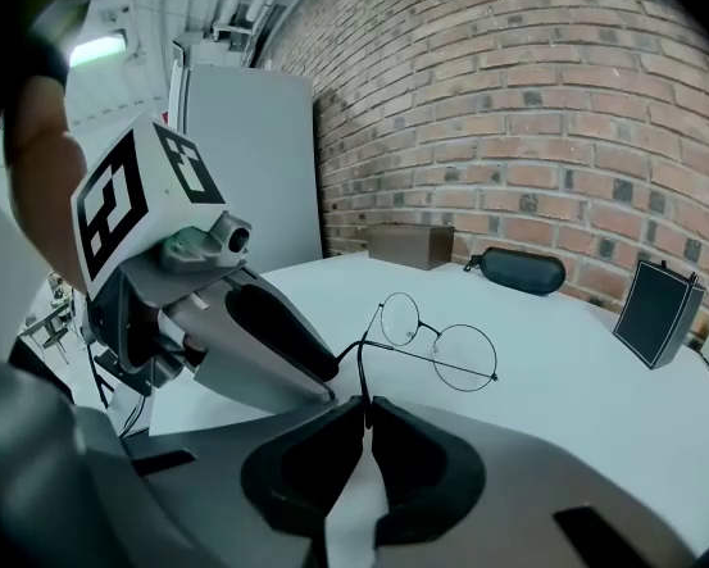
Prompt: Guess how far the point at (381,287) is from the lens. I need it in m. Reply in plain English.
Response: From the lens, the point at (381,287) is about 0.352 meters away.

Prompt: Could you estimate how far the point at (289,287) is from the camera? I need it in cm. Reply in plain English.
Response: The point at (289,287) has a depth from the camera of 39.1 centimeters.

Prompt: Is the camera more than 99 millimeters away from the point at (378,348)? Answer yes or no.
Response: yes

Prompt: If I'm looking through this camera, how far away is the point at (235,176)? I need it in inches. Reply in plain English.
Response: From the viewpoint of this photo, the point at (235,176) is 23.1 inches away.

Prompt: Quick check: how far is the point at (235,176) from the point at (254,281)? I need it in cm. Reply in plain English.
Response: Straight-line distance, the point at (235,176) to the point at (254,281): 67.6 centimeters.

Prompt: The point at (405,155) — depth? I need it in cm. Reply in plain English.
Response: The point at (405,155) sits 50.2 centimeters from the camera.

